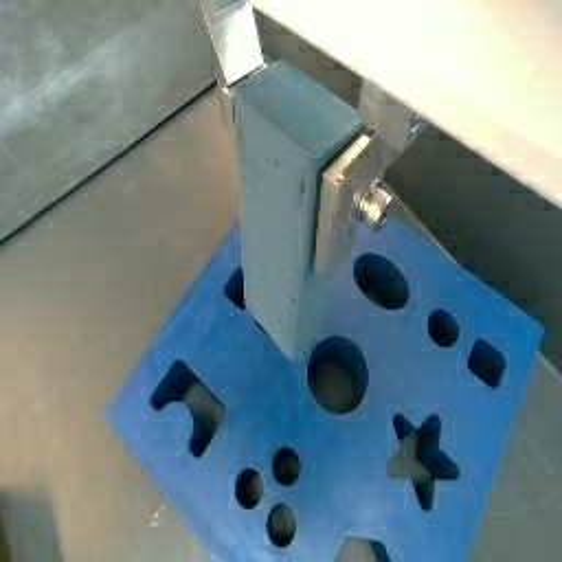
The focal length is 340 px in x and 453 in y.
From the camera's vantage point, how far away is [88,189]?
1.248ft

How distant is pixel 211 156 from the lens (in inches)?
15.20

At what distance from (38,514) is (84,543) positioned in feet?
0.145

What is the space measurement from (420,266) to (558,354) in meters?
0.130

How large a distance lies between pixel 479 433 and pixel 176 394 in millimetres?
222

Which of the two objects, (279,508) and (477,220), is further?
(477,220)

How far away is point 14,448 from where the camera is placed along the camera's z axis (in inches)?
11.35

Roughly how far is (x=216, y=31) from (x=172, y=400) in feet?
0.719

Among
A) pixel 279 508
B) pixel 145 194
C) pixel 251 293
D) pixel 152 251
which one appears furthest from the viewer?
pixel 145 194

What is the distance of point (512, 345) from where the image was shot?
0.797 feet

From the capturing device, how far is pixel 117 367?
0.308 metres

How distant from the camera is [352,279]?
26.8 centimetres

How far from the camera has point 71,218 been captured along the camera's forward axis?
368 mm

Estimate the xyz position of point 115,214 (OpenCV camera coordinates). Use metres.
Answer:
(-0.171, -0.054, 0.367)

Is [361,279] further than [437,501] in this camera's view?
Yes

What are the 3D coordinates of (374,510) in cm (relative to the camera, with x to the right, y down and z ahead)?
(6.2, 10.8, 21.3)

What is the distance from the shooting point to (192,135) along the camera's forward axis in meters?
0.399

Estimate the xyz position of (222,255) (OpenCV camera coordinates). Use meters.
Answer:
(-0.043, -0.016, 0.283)

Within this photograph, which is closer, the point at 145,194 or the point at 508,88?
the point at 508,88

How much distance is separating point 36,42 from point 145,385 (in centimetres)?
29.9

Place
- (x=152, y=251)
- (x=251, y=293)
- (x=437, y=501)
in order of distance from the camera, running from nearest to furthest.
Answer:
(x=251, y=293), (x=437, y=501), (x=152, y=251)

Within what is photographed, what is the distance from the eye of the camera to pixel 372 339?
250 mm

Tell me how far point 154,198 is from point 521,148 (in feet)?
1.169
